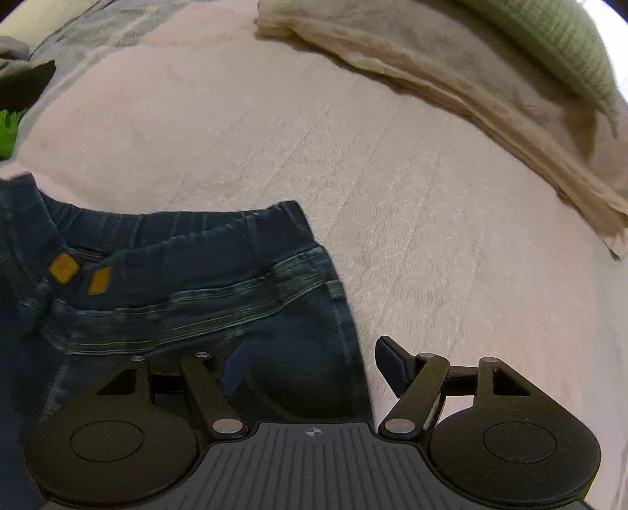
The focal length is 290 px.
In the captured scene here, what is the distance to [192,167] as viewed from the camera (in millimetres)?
253

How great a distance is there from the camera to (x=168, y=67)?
295 millimetres

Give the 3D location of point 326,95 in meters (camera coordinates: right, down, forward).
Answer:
(0.022, -0.195, 0.284)

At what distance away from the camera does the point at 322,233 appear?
242 mm

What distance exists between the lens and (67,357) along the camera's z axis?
179mm

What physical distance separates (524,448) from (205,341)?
205mm

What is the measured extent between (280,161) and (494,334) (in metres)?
0.255

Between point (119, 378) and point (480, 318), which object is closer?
point (119, 378)

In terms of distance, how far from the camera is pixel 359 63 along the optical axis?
0.293m

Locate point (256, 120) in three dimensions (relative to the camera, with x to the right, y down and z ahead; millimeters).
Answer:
(-51, -153, 267)

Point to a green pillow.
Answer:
[568, 50]

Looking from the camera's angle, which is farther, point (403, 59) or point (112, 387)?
point (403, 59)

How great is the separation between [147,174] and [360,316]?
0.238 m

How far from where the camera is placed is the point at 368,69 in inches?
11.62

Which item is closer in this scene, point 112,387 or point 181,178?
point 112,387

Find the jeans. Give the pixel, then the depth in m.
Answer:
[197,275], 0.220 m

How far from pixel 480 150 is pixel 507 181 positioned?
0.049m

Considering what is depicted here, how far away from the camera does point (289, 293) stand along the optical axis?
21.8cm

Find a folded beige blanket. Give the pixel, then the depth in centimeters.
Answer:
(471, 89), 26.9 centimeters

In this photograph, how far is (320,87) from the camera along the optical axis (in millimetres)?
288
